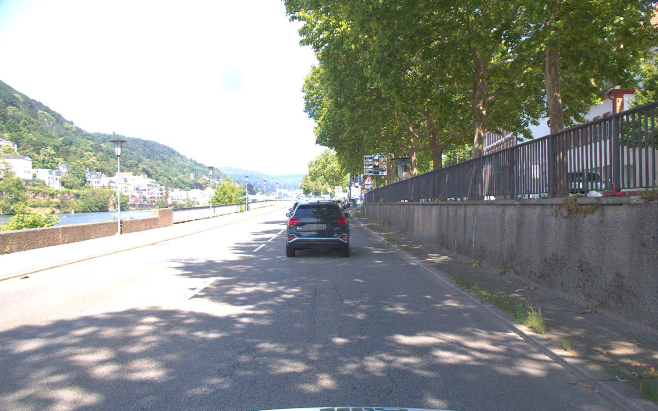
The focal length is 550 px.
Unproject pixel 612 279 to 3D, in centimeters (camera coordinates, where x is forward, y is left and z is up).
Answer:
(685, -344, -91)

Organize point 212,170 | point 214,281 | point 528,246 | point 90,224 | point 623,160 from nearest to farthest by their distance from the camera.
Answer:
point 623,160 → point 528,246 → point 214,281 → point 90,224 → point 212,170

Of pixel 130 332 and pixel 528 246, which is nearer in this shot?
pixel 130 332

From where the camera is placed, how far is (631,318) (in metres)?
6.44

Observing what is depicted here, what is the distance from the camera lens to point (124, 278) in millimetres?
11390

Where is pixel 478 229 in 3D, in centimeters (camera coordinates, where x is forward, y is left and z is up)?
(1293, -336, -61)

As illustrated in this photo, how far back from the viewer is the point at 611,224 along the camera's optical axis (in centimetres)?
695

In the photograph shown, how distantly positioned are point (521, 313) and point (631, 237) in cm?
153

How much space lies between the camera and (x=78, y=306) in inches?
327

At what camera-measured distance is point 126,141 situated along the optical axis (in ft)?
84.5

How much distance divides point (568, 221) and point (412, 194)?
51.1ft

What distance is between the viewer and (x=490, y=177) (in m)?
12.5

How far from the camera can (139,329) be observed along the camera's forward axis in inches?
257

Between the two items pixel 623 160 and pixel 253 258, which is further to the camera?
pixel 253 258

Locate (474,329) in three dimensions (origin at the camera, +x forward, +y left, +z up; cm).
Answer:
(665, -169, -146)

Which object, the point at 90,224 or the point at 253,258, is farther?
the point at 90,224

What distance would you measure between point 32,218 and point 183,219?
18579 millimetres

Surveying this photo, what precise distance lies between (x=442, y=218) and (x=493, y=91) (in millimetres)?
16628

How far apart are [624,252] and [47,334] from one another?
22.6 ft

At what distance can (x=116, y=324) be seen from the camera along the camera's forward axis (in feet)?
22.7

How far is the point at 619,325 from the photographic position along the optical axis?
6.35m

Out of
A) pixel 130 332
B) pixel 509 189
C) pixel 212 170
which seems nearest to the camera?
pixel 130 332

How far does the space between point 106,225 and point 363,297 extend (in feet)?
61.0
